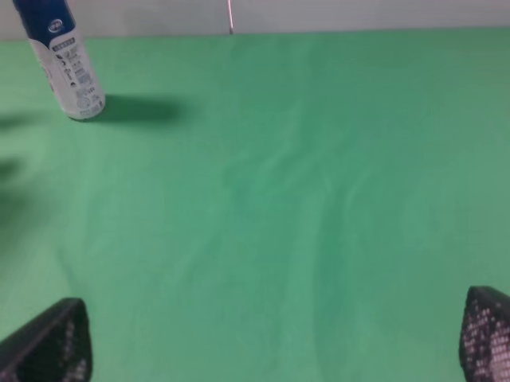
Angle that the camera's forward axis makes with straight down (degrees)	41
